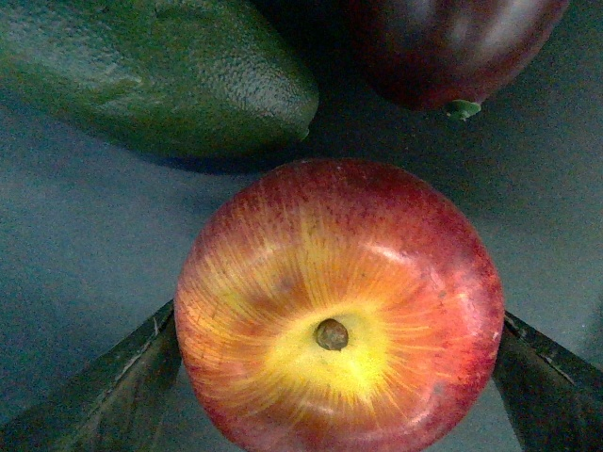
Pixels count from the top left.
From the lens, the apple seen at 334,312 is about 74 mm away.
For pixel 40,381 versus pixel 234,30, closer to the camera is pixel 234,30.
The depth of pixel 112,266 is 133 mm.
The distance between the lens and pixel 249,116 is 94 mm.
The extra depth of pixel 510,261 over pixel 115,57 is 61 mm.
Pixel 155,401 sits 81 mm from the camera.
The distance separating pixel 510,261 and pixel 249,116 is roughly 110 mm.
